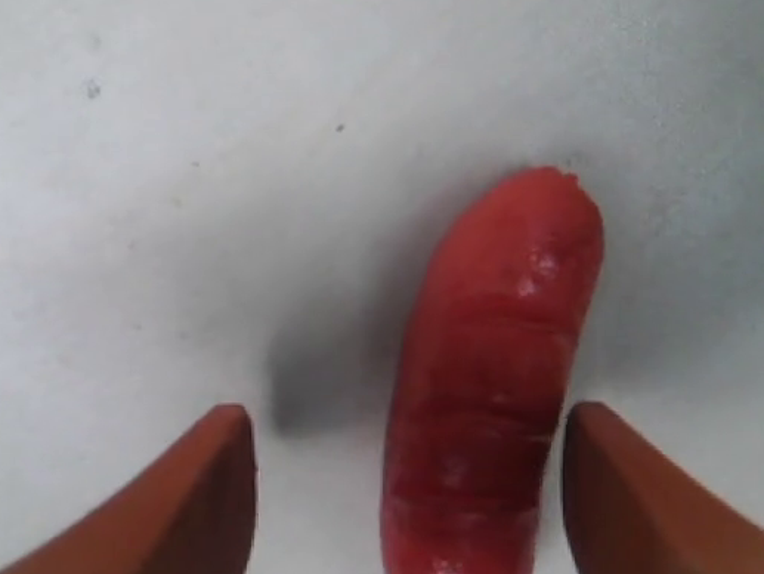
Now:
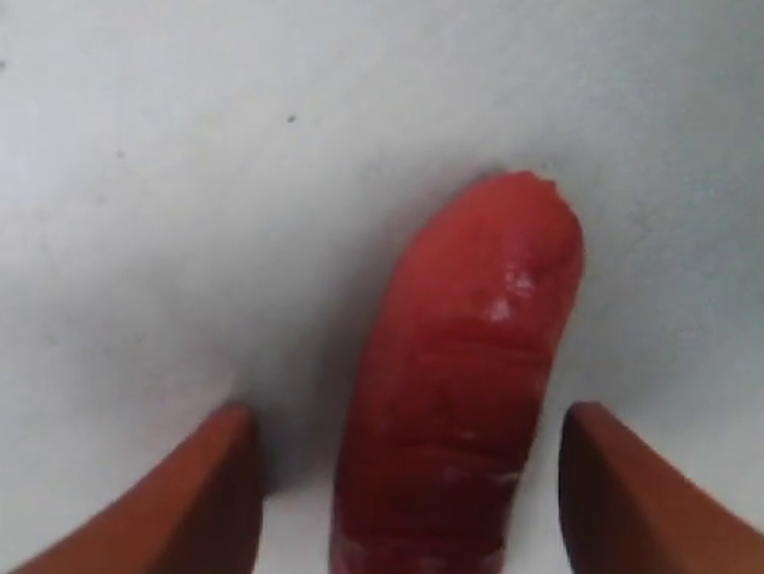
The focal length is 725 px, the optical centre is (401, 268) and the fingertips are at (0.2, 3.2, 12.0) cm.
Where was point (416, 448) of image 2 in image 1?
[455, 410]
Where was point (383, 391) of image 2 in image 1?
[425, 359]
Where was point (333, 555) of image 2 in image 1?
[383, 514]
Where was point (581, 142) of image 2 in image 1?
[599, 139]
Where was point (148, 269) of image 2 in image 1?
[216, 262]
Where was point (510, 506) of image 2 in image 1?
[542, 468]
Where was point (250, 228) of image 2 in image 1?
[303, 222]
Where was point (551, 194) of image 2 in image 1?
[573, 186]
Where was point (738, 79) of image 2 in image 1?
[745, 76]
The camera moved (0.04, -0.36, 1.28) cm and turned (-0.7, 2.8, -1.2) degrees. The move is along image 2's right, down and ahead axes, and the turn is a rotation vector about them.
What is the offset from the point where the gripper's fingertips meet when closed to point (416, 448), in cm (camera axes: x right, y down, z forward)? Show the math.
Same point in image 1: (455, 410)
Lens distortion: small
Corrected for the turn = (455, 410) rotated by (0.7, -2.8, 1.2) degrees = (417, 401)
Shift in y = 401 − 448 = -47 px
Pixels from centre = 401 − 268 = 133 px
Depth = (focal length × move down − pixels from centre × move ahead) / shift = (725 × (-0.36) − 133 × 1.28) / (-47) = (-261 − 170.24) / (-47) = -431.24 / (-47) = 9.2 cm
Right of the camera = (x − centre x) × depth / focal length = (416 − 401) × 9.2 / 725 = 0.2 cm
Down from the camera = (y − centre y) × depth / focal length = (448 − 268) × 9.2 / 725 = 2.3 cm
Offset = (right, down, depth) − fingertips = (0.2, 2.3, 9.2) − (0.2, 3.2, 12.0) = (0.0, -0.9, -2.8) cm
Between the fingers? no
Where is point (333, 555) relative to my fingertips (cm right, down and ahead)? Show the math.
Same point in image 1: (383, 514)
Lens distortion: small
Corrected for the turn = (383, 514) rotated by (0.7, -2.8, 1.2) degrees = (343, 504)
Shift in y = 504 − 555 = -51 px
Pixels from centre = 504 − 268 = 236 px
Depth = (focal length × move down − pixels from centre × move ahead) / shift = (725 × (-0.36) − 236 × 1.28) / (-51) = (-261 − 302.08) / (-51) = -563.08 / (-51) = 11.0 cm
Right of the camera = (x − centre x) × depth / focal length = (333 − 401) × 11.0 / 725 = -1.0 cm
Down from the camera = (y − centre y) × depth / focal length = (555 − 268) × 11.0 / 725 = 4.4 cm
Offset = (right, down, depth) − fingertips = (-1.0, 4.4, 11.0) − (0.2, 3.2, 12.0) = (-1.2, 1.2, -1.0) cm
Between the fingers? yes
